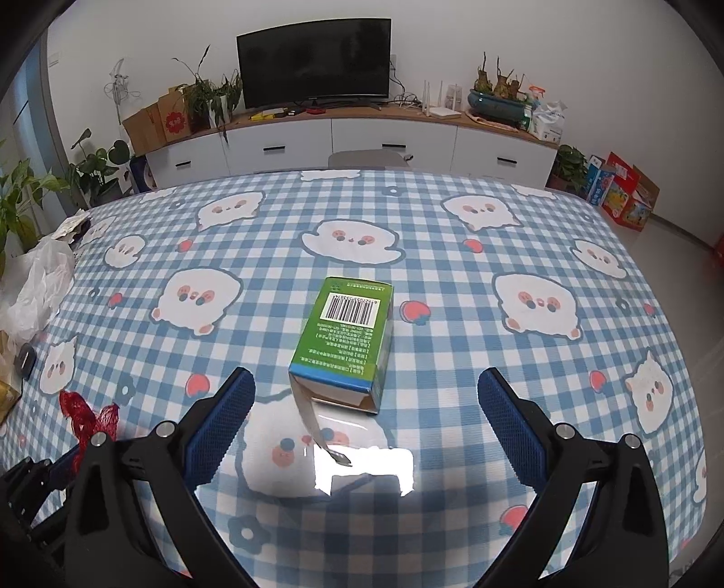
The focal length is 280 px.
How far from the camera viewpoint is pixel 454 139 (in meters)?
1.11

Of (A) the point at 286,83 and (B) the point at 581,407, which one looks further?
(A) the point at 286,83

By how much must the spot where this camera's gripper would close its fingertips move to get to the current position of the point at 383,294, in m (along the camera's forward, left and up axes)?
(0.048, -0.008, 0.036)

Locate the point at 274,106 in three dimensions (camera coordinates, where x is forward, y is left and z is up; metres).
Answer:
(1.131, 0.485, 0.962)

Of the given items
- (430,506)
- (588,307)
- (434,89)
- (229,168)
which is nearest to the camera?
(430,506)

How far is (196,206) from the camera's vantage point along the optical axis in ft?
1.14

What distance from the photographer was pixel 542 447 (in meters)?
0.06

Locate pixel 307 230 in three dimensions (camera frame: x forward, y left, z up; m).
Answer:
(0.299, 0.069, 0.071)

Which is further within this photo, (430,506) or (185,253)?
(185,253)

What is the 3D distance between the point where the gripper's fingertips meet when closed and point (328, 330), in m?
0.04

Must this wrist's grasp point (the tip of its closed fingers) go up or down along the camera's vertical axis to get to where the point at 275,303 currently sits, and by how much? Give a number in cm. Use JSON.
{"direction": "up", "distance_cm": 2.9}

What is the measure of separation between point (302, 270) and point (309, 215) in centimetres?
9.3

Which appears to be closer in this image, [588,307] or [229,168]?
[588,307]

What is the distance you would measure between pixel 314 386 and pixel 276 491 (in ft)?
0.26

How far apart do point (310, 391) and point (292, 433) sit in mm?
41

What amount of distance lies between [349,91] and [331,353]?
53.28 inches

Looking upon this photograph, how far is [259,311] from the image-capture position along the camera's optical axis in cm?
22.9

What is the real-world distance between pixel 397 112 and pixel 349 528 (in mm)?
1368

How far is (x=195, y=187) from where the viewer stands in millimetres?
389

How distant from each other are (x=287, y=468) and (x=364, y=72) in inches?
55.70

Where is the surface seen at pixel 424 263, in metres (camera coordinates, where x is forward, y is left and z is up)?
(0.269, -0.054, 0.031)

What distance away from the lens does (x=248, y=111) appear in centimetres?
114.0

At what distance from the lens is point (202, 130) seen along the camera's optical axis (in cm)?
105.8

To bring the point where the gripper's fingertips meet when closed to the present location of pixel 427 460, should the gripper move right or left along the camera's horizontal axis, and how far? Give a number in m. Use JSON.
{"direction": "right", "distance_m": 0.037}

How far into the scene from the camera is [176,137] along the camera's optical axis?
102.3cm

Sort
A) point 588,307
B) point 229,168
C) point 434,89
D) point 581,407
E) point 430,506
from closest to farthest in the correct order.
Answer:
point 430,506, point 581,407, point 588,307, point 434,89, point 229,168

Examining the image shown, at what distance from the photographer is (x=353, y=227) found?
303 mm
